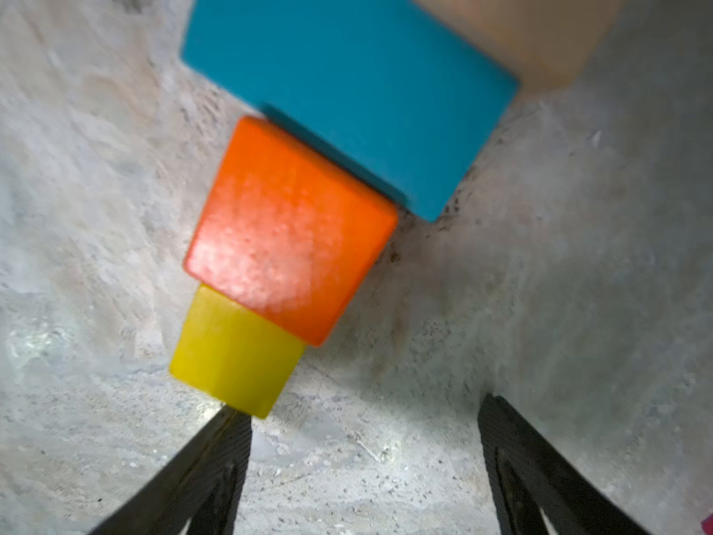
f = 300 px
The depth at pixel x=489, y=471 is 91 millimetres.
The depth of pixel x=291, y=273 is 58 millimetres.
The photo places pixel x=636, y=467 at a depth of 101 millimetres.
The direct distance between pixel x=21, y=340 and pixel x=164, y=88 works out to 90 millimetres.
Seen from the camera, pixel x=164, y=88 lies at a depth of 75 millimetres.
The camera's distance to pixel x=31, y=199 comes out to 85 millimetres.
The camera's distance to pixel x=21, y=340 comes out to 98 millimetres.
